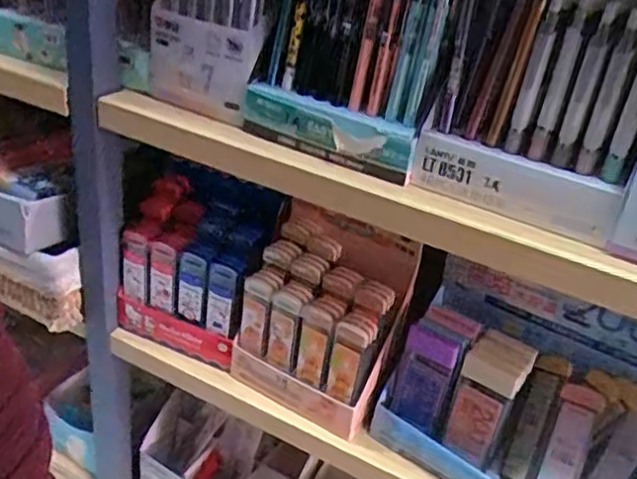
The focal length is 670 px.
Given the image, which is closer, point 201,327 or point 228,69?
point 228,69

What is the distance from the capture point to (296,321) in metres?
0.587

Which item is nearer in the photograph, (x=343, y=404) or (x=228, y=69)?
(x=228, y=69)

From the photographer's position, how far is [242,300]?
618 millimetres

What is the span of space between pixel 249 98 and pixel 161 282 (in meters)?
0.224

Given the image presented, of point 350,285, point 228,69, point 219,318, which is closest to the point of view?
point 228,69

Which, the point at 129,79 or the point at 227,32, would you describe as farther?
the point at 129,79

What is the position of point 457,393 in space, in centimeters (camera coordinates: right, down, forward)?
(11.5, 12.7, 55.5)

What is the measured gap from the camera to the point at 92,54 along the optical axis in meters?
0.554

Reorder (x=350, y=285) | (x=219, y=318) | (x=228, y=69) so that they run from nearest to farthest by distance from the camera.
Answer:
(x=228, y=69) → (x=350, y=285) → (x=219, y=318)

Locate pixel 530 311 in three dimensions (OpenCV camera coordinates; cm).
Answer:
(18.2, 6.1, 57.5)

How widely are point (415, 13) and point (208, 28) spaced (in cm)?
16.7

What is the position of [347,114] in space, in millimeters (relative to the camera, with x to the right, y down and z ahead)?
(21, -90, 482)

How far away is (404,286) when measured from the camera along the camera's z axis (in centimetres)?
60.1

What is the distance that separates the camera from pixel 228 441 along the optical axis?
80.6 cm

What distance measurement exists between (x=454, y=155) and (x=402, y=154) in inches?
1.46

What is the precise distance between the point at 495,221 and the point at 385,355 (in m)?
0.196

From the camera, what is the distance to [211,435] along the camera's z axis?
812 millimetres

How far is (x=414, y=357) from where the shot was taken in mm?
562

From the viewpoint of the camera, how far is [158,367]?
2.239 feet

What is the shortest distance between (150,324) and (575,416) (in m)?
0.403

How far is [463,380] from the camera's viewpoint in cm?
54.7

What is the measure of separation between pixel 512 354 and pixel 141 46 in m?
0.396
